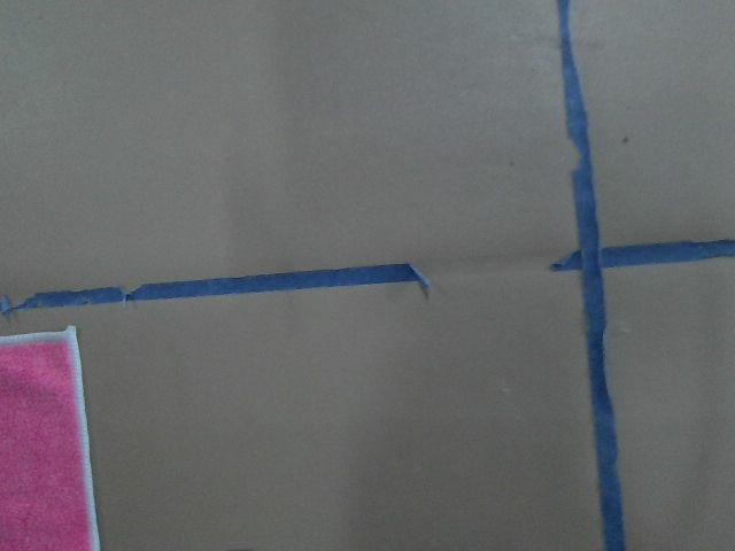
From this vantage point, how far off is pixel [575, 59] (inches)? Digits only. 10.8
Depth to pixel [10, 343], please. Report lengths in inches. Digits only. 13.7
Determine whether pixel [8, 39] is positioned at a distance of less than 8 inches from the camera. No.
Which is nearer to us in this shot, pixel [117, 157] or pixel [461, 29]? pixel [461, 29]
